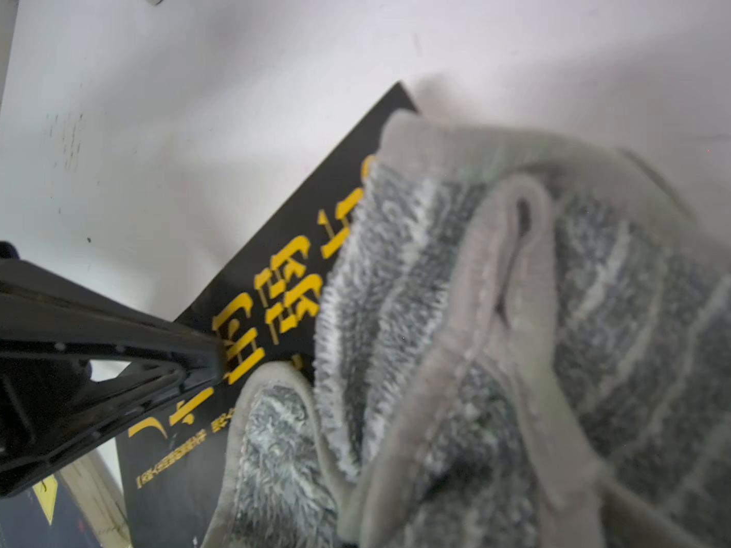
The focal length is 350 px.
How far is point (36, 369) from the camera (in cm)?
11.8
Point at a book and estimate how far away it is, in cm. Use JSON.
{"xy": [258, 303], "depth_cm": 13.2}
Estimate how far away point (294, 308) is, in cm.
12.2
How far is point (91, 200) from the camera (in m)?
0.25
